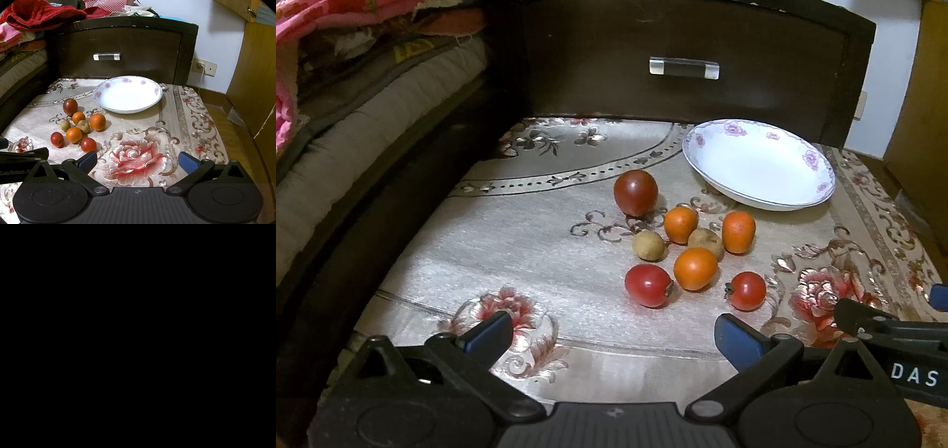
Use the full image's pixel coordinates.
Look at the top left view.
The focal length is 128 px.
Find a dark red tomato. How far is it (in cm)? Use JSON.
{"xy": [70, 106], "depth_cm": 27.0}
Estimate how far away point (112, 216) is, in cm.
3.8
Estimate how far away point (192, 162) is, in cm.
9.6
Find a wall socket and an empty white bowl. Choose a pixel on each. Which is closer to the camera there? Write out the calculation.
Wall socket: at (204, 67), depth ~ 68.8 cm
Empty white bowl: at (127, 94), depth ~ 35.2 cm
Comparison: 35.2 < 68.8
Closer: empty white bowl
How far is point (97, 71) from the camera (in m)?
0.410
